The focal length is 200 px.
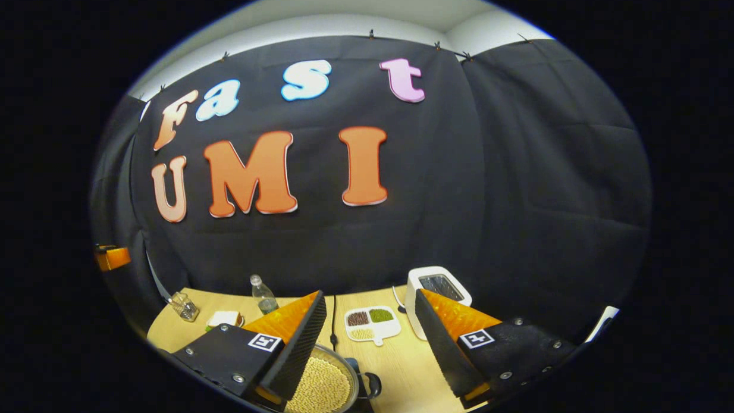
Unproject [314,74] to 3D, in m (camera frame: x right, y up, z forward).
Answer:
(-0.212, 0.613, 0.580)

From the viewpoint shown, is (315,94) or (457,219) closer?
(315,94)

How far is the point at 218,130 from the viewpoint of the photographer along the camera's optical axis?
0.526 meters

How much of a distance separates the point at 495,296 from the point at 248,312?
3.634 feet

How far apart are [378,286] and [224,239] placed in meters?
0.687

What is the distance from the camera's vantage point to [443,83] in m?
0.689

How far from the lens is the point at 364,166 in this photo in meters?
0.679

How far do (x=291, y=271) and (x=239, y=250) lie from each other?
0.234 m

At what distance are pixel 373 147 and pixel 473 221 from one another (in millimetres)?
597

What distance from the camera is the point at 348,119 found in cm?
63.9

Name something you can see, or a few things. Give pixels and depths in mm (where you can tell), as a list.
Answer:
- divided dish (371, 324): 474 mm
- toaster (438, 288): 442 mm
- sandwich (225, 319)

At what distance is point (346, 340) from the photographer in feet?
1.357

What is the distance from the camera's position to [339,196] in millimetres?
674

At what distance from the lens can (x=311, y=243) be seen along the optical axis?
67.7 cm

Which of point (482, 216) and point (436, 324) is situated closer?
point (436, 324)

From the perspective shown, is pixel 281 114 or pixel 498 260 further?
pixel 498 260

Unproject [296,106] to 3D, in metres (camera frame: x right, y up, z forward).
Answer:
(-0.263, 0.427, 0.587)

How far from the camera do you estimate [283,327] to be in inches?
3.16
